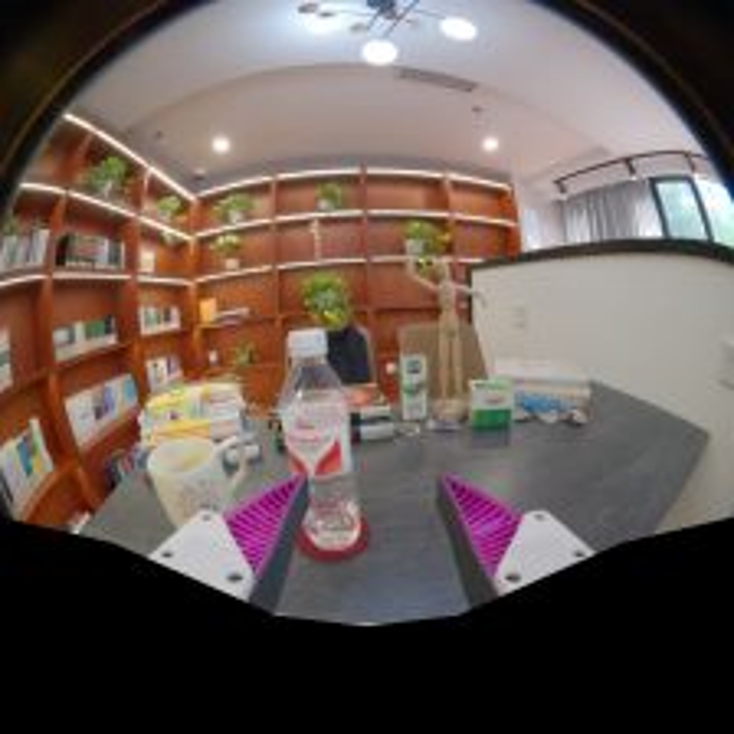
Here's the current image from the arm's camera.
Need depth of the point at <306, 411> from the camera. Measure in m. Roughly is fine.
0.21 metres
Can you measure the point at <172, 352> to the point at <178, 470> in m? Roughly is fine.
2.41 metres
How far apart are the point at <417, 604> and the point at <509, 260> in real space, point to point in m? Roughly is fine.
1.24 metres
What is the true 3D distance from the point at <306, 411> to the point at <296, 237> in m? Roughly is fine.
2.50 metres
Estimate how far from the lens the point at <172, 352> is. Measure in m. Roughly is fine.
2.11 metres
is the point at <509, 260> nearer to camera compared to the point at <417, 604>
True or false?
false
